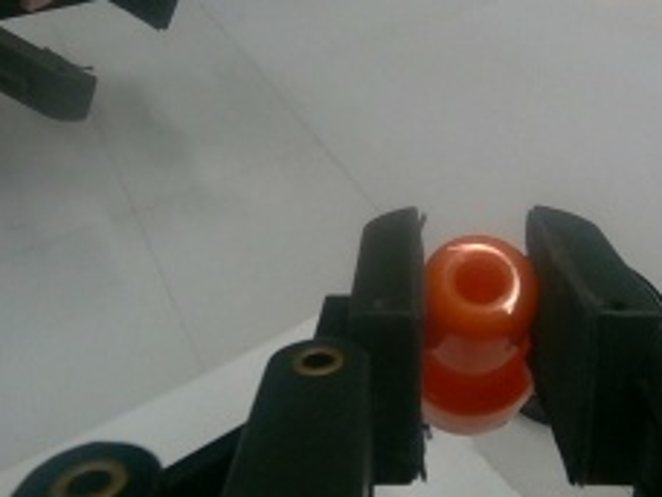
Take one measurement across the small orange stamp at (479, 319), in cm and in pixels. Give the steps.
Real span ≈ 3.0 cm
Opposite edges: (475, 432), (482, 237)
Span in pixels = √((482 − 475)² + (432 − 237)²) = 195 px
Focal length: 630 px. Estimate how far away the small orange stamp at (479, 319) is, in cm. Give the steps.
Depth = focal length × real span ÷ span in pixels = 630 × 3.0 ÷ 195 = 9.7 cm
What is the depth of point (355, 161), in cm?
30.5
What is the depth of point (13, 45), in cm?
21.9
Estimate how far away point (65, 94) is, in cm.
22.8
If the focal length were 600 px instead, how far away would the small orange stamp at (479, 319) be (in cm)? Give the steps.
Depth = focal length × real span ÷ span in pixels = 600 × 3.0 ÷ 195 = 9.2 cm
